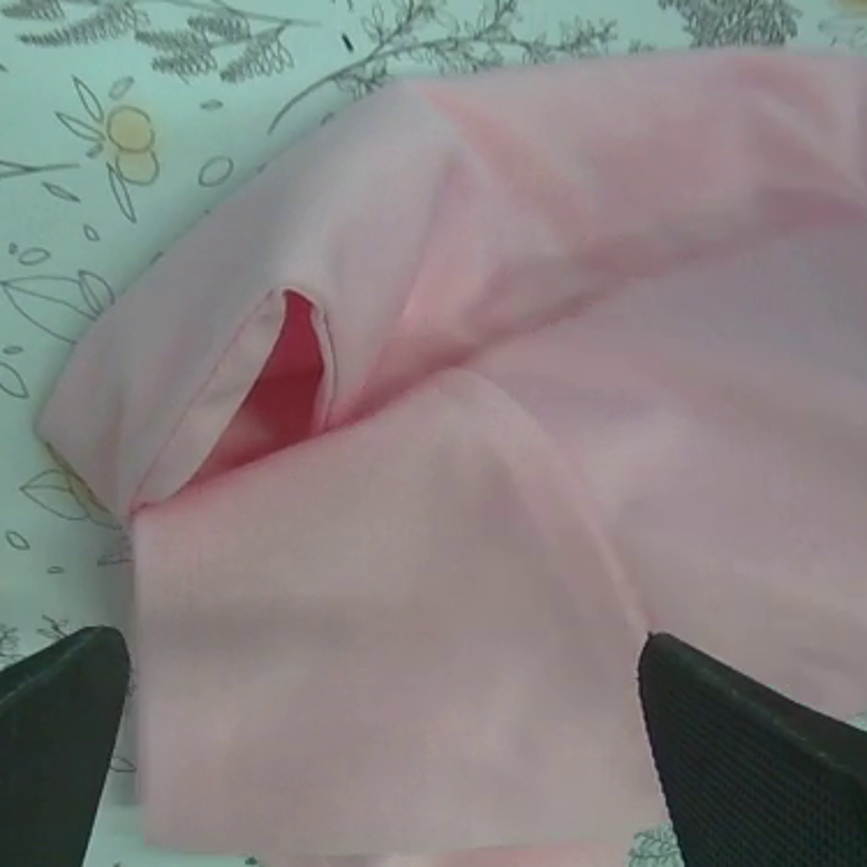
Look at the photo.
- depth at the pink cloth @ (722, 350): 22.6 cm
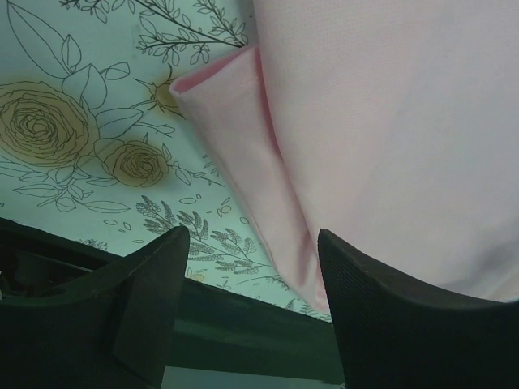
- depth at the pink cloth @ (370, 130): 17.3 cm
